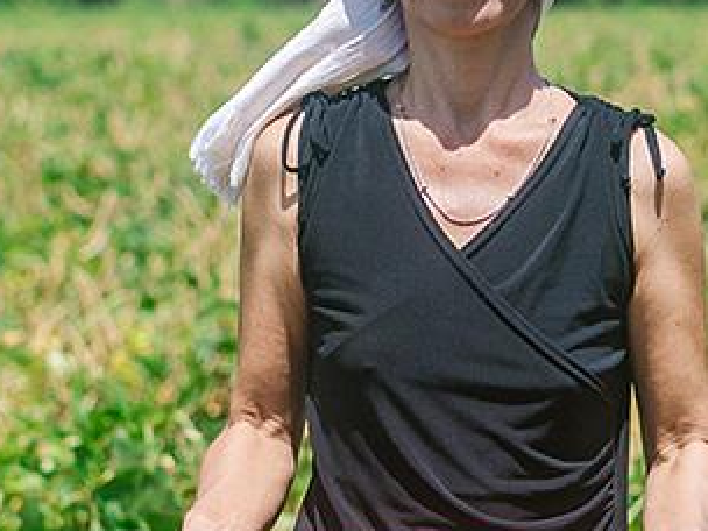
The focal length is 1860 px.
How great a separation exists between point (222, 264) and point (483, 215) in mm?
3472

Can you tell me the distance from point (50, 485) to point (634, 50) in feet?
35.7

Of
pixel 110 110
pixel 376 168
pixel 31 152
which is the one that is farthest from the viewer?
pixel 110 110

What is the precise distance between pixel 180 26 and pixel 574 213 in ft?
69.4

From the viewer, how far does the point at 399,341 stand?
1.92m

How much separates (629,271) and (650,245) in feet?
0.11

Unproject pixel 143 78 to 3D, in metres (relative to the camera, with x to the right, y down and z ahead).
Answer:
(-1.34, -1.20, 11.98)

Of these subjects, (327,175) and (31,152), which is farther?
(31,152)

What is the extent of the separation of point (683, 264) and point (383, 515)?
0.42 metres

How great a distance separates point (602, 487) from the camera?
2.01m

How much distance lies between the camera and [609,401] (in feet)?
6.47

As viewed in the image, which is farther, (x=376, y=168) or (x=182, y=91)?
(x=182, y=91)

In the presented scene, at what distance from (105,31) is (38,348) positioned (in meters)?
18.9

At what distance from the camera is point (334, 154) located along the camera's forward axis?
6.47 feet

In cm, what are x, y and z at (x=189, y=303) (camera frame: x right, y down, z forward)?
(-42, 10, 482)

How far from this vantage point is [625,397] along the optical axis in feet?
6.63

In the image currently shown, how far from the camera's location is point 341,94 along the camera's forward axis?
207 centimetres

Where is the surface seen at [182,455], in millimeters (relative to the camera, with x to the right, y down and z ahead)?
(-318, 354, 3530)

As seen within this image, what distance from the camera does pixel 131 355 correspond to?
4316mm

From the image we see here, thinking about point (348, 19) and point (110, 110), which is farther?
point (110, 110)

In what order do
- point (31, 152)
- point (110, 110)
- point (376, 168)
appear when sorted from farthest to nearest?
point (110, 110) > point (31, 152) > point (376, 168)

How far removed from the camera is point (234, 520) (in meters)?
1.97

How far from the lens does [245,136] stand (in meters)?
2.04
